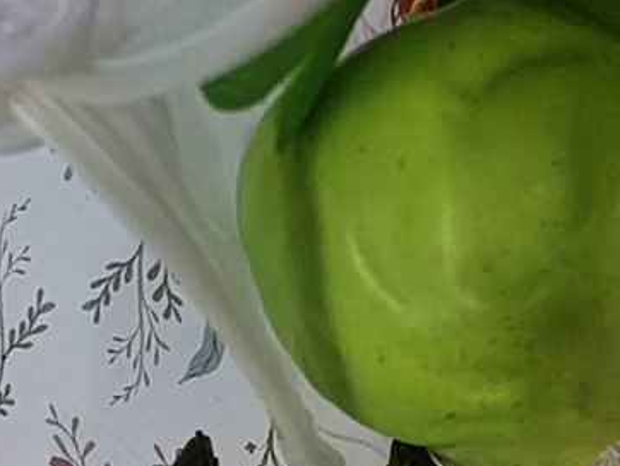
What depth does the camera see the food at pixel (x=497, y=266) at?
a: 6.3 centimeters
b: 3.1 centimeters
a
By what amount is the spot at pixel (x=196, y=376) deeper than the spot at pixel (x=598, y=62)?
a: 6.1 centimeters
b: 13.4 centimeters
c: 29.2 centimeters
b
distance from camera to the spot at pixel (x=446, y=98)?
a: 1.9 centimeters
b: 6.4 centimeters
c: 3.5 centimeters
b
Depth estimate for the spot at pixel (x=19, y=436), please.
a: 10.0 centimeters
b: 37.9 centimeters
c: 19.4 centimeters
c
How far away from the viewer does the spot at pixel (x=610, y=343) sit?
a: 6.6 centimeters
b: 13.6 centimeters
a
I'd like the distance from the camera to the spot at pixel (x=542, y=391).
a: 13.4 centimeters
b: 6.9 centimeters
b
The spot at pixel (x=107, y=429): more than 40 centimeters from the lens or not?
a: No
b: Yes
a
